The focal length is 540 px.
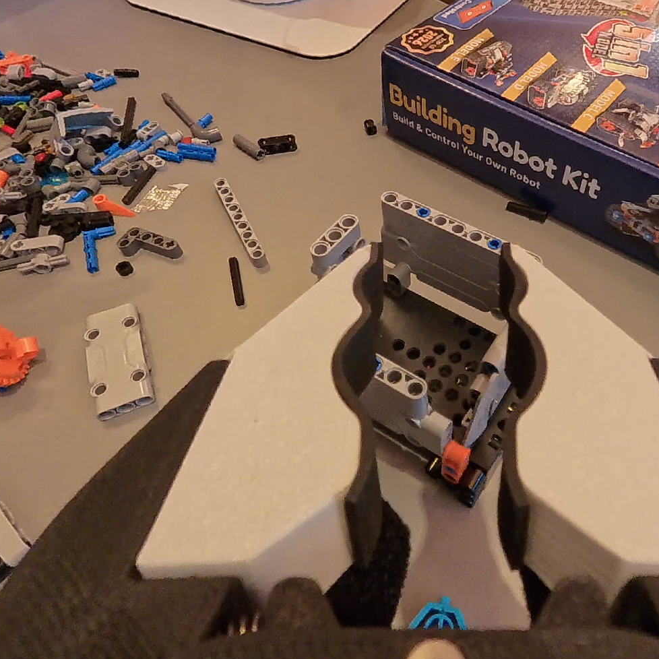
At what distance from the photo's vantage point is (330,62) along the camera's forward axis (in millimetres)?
411

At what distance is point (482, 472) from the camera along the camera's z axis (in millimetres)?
207

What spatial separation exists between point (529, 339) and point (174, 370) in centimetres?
21.3

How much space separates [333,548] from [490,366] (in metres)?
0.12

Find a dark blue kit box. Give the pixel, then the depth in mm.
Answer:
(636, 88), 256 mm

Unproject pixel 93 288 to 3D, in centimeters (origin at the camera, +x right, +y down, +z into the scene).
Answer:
(-11.8, -2.3, 31.6)

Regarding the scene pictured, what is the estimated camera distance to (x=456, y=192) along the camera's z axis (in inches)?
12.46

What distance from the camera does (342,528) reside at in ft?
0.24

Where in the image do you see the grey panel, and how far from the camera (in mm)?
[118, 361], 277 mm

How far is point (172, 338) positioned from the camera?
11.38 inches

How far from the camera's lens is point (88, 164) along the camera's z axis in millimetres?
366

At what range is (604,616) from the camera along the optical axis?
0.06 meters

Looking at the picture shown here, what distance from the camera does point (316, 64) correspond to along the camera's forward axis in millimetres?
412

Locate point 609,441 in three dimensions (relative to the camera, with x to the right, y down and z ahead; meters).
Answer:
(0.040, 0.016, 0.072)
